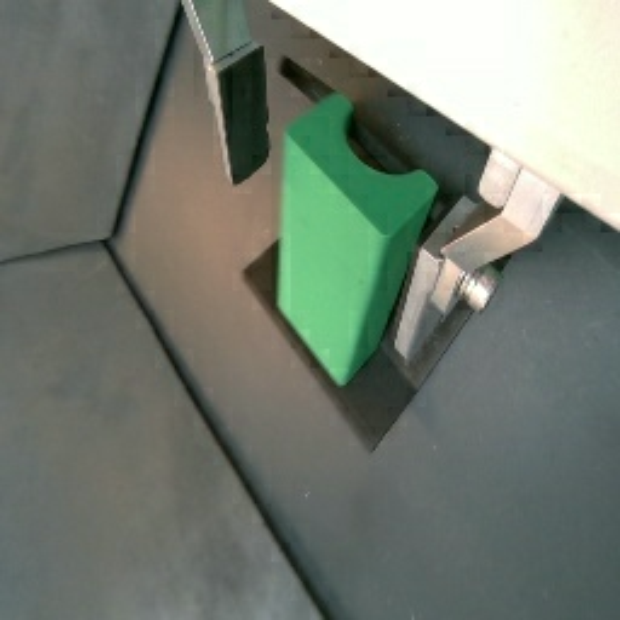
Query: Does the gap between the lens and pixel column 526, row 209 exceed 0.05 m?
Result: yes
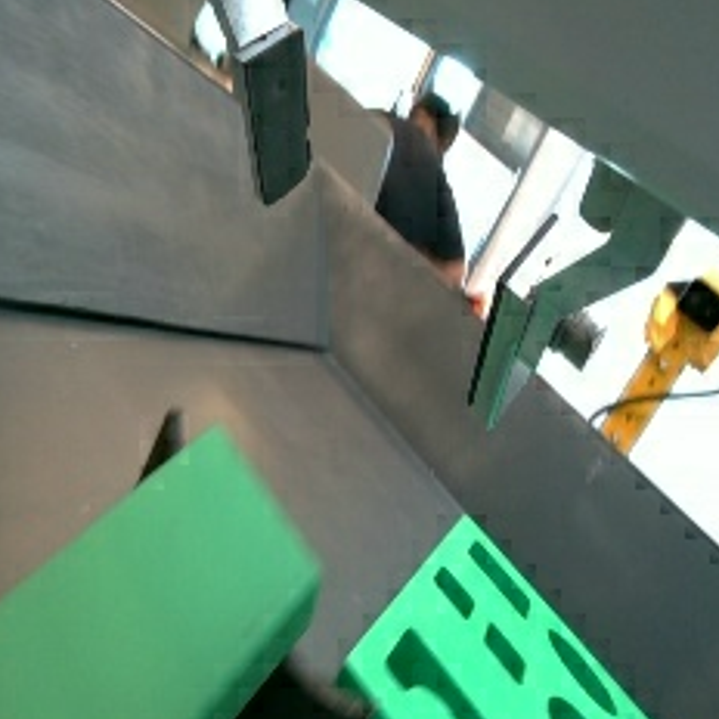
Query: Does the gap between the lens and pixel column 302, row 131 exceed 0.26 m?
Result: no
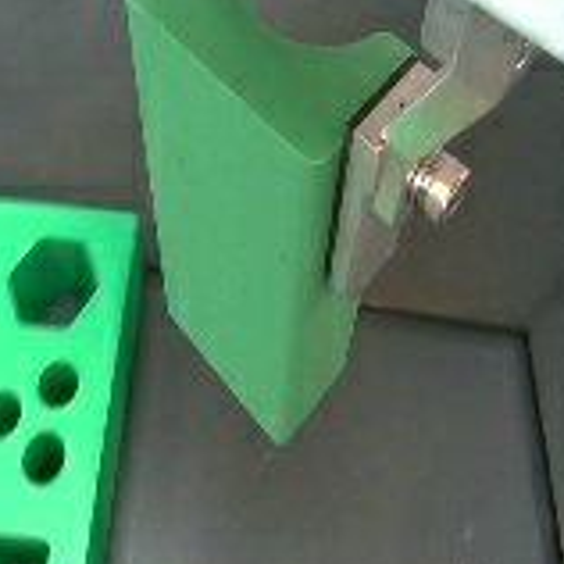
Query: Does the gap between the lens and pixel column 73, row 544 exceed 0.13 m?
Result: yes
